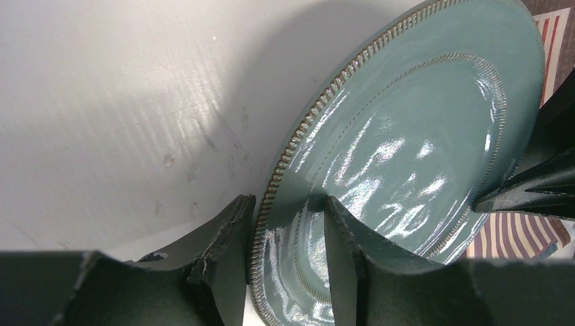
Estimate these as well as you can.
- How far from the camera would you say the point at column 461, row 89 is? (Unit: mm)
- 169 millimeters
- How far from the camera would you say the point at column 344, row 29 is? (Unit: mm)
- 160 millimeters
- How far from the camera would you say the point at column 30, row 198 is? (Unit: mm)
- 109 millimeters
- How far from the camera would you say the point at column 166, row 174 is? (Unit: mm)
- 132 millimeters
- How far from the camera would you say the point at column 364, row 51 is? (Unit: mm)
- 114 millimeters
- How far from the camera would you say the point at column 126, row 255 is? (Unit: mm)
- 131 millimeters
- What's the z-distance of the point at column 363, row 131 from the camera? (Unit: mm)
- 145 millimeters
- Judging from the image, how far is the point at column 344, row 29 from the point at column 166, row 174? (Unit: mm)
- 119 millimeters
